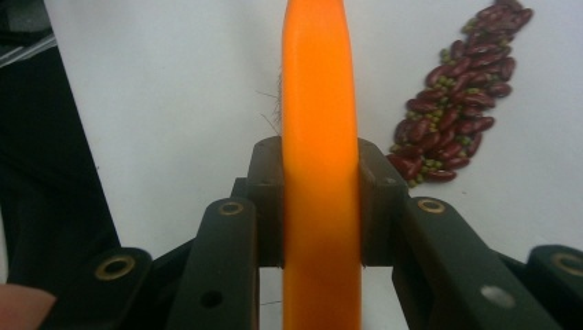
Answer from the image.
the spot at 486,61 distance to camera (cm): 17.4
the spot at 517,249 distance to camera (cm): 14.9
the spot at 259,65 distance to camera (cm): 20.0
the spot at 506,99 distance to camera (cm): 17.0
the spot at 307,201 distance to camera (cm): 7.2
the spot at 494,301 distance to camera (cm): 4.5
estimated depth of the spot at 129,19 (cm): 22.6
